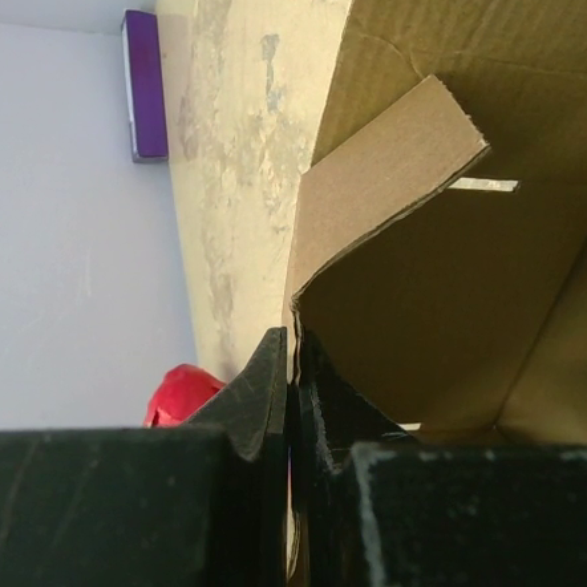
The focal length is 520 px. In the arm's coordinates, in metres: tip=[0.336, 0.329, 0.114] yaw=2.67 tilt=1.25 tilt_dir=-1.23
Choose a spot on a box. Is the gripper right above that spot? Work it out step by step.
Box: at (526, 302)
Where the gripper would land: (483, 318)
Error right in the picture: about 0.003 m
Error up in the picture: about 0.005 m
Picture right, in the arm's axes = (cos(yaw), sin(yaw)) = (cos(2.67), sin(2.67)) = (-0.891, 0.454)
Picture up, in the arm's axes = (-sin(yaw), cos(yaw)) = (-0.454, -0.891)
Move = error right * picture right + error up * picture up = 0.003 * (-0.891, 0.454) + 0.005 * (-0.454, -0.891) = (-0.005, -0.003) m
New position = tip + move = (0.336, 0.329) + (-0.005, -0.003) = (0.331, 0.326) m
Length of the move = sqrt((-0.005)^2 + (-0.003)^2) = 0.006 m
Lined up (within 0.02 m)? 0.006 < 0.02, so yes
